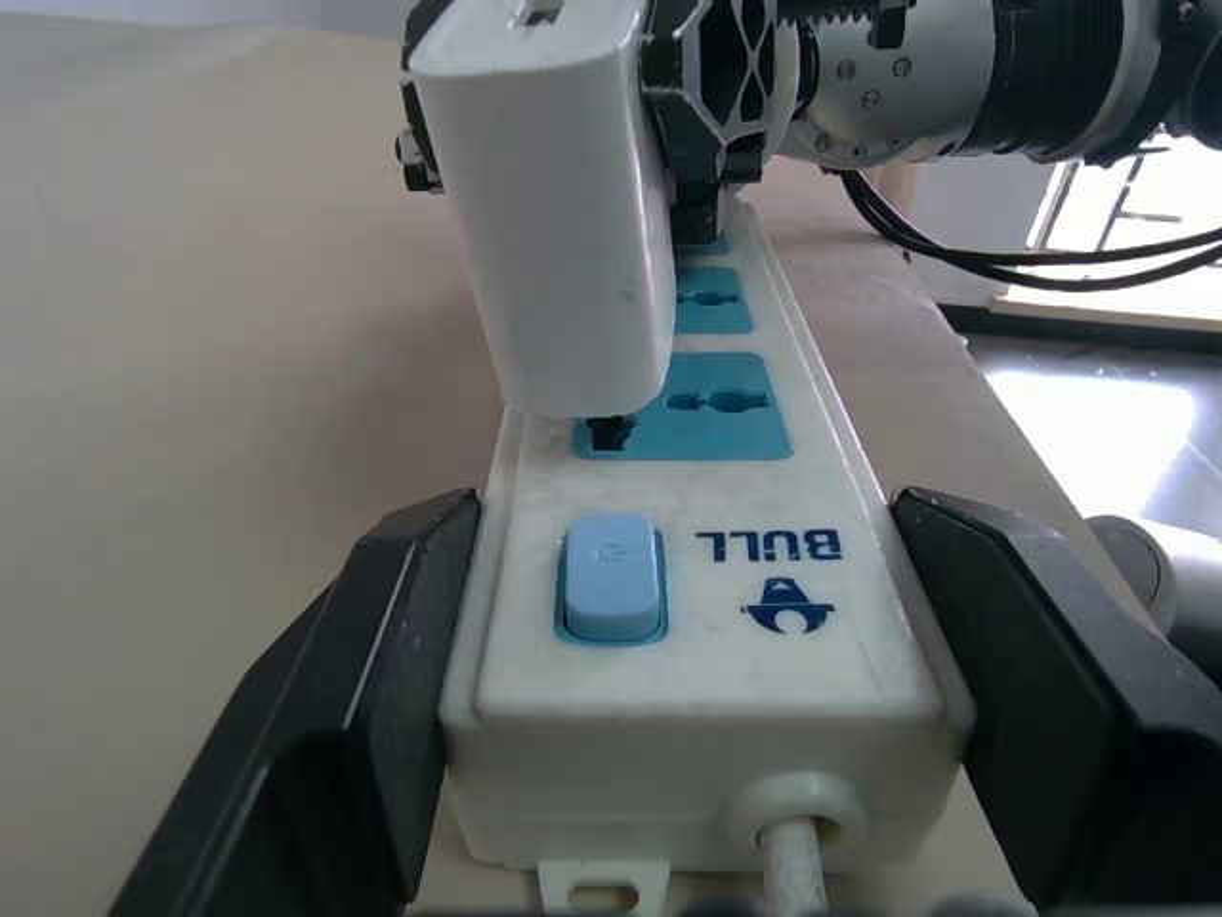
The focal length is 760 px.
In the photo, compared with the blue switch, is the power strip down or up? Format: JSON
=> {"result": "down"}
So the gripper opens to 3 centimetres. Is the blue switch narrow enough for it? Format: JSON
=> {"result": true}
